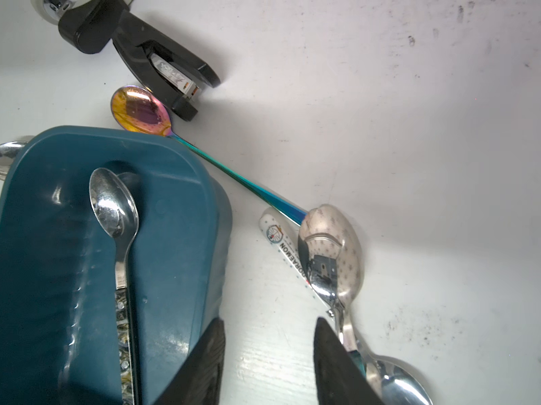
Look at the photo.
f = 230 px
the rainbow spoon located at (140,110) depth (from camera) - 19.7cm.
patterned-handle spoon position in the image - (117,217)
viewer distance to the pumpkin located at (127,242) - No pumpkin in this image.
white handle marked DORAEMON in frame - Y.
